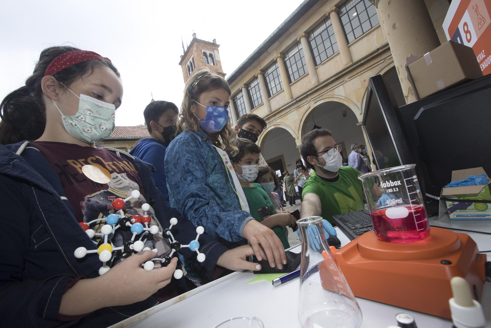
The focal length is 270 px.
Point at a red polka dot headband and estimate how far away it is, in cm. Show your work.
Location: (71, 60)
Edges: (46, 68), (108, 58)
Size in pixels = √((108 - 46)² + (68 - 58)²) = 63 px
Real size ≈ 15.9 cm
Depth = focal length × real size / size in pixels = 270 × 15.9 / 63 = 68.1 cm
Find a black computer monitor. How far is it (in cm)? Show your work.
Location: (384, 126)
Edges: (373, 77), (393, 166)
Size in pixels = √((393 - 373)² + (166 - 77)²) = 91 px
Real size ≈ 23.7 cm
Depth = focal length × real size / size in pixels = 270 × 23.7 / 91 = 70.3 cm
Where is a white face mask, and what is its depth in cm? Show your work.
Location: (89, 119)
Edges: (61, 118), (114, 120)
Size in pixels = √((114 - 61)² + (120 - 118)²) = 53 px
Real size ≈ 13.1 cm
Depth = focal length × real size / size in pixels = 270 × 13.1 / 53 = 66.7 cm
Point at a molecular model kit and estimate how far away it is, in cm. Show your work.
Location: (133, 244)
Edges: (82, 227), (198, 244)
Size in pixels = √((198 - 82)² + (244 - 227)²) = 117 px
Real size ≈ 19.5 cm
Depth = focal length × real size / size in pixels = 270 × 19.5 / 117 = 45.0 cm
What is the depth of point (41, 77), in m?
0.691
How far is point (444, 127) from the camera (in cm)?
72.8
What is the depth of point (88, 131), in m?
0.682
